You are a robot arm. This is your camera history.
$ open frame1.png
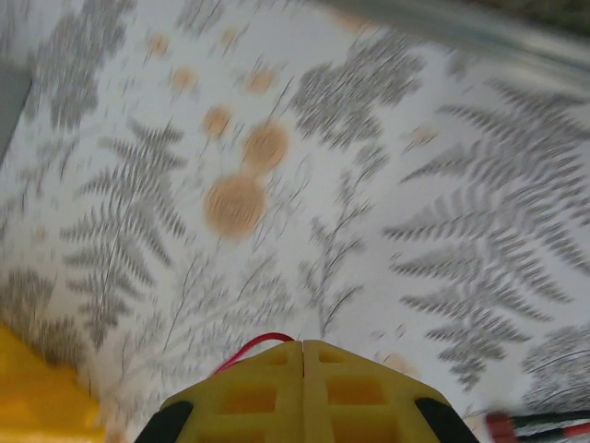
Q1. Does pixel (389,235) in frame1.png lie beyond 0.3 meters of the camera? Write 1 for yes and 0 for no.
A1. 0

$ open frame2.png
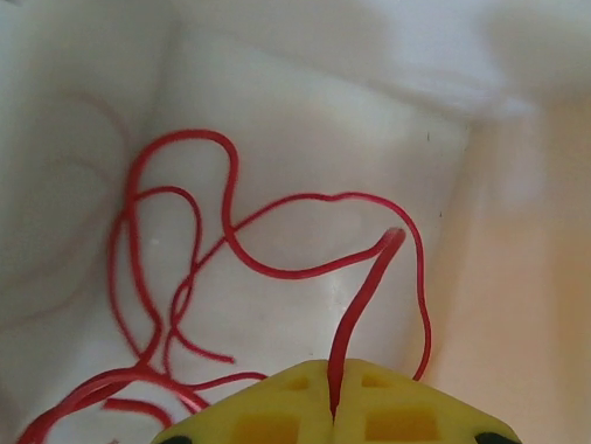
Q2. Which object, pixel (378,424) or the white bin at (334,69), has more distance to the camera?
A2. The white bin at (334,69).

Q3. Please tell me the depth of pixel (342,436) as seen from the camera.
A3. 0.064 meters.

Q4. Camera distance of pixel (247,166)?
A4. 0.139 meters.

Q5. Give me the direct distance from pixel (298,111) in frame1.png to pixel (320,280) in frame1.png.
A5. 0.101 meters.

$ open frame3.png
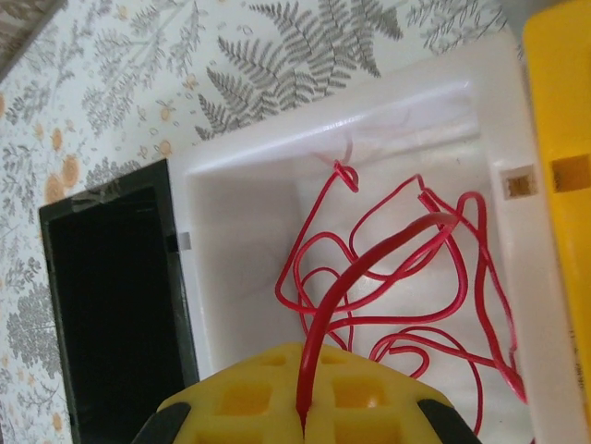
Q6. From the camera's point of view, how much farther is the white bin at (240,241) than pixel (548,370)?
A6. 0.077 meters.

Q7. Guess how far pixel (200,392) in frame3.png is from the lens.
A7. 0.067 meters.

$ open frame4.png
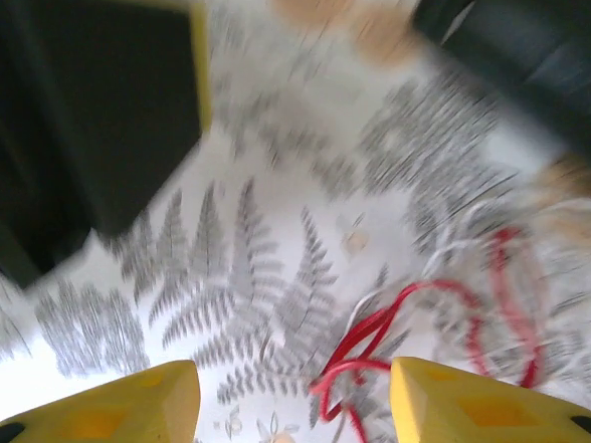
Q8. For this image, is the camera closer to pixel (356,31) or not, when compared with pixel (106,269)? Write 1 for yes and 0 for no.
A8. 1

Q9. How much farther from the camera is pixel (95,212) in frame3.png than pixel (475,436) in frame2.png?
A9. 0.131 meters.

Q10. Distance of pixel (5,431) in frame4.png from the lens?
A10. 0.061 meters.

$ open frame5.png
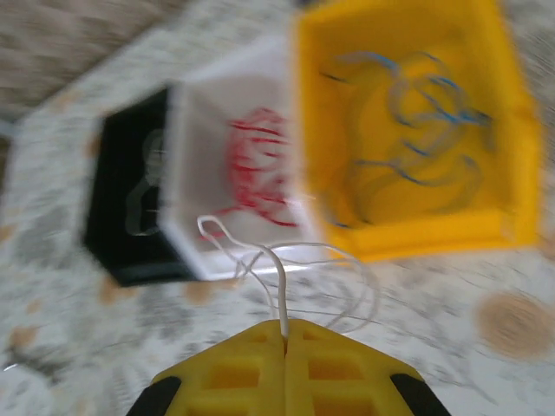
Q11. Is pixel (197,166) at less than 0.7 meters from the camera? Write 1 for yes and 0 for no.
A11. 1

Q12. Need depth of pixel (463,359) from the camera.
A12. 0.211 meters.

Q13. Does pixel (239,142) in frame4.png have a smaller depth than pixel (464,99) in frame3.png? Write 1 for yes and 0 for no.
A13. 0

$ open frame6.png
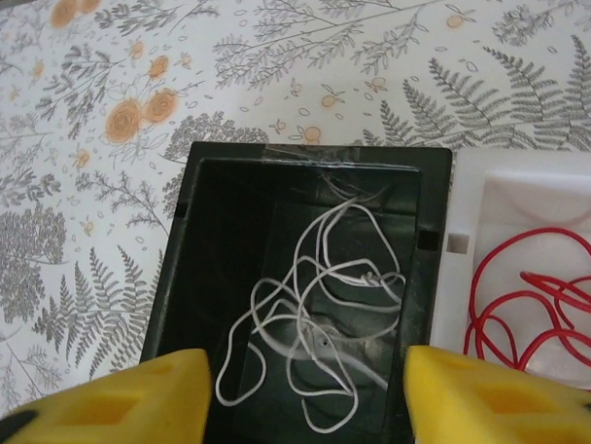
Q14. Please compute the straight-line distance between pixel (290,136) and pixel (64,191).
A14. 0.223 meters.

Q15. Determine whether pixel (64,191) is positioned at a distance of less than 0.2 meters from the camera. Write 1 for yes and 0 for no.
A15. 0

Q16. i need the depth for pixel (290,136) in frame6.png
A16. 0.256 meters.

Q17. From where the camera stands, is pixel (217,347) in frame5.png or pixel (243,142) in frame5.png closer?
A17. Pixel (217,347) in frame5.png.

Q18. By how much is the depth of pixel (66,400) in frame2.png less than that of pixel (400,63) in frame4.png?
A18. 0.034 meters.

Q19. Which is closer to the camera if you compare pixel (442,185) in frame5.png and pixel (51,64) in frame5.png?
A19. Pixel (442,185) in frame5.png.

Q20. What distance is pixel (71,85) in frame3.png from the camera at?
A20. 0.328 meters.

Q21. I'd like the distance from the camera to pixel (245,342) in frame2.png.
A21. 0.142 meters.

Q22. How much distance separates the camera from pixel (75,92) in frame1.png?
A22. 0.270 meters.

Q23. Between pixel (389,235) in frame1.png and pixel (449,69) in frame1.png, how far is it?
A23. 0.096 meters.

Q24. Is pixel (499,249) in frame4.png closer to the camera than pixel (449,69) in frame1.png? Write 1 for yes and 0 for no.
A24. 1

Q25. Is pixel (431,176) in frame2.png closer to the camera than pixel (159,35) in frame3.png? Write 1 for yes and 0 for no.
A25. 1

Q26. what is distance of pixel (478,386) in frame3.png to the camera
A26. 0.157 meters.

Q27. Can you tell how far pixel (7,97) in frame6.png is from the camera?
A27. 0.410 meters.

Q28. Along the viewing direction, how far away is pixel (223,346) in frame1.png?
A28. 0.216 meters.

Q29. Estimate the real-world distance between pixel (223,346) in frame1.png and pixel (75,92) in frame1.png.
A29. 0.220 meters.

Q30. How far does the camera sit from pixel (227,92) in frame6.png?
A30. 0.286 meters.

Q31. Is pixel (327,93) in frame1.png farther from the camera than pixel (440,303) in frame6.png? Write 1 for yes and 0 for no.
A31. 1

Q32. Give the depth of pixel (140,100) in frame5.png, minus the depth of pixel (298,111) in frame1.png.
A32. 0.116 meters.

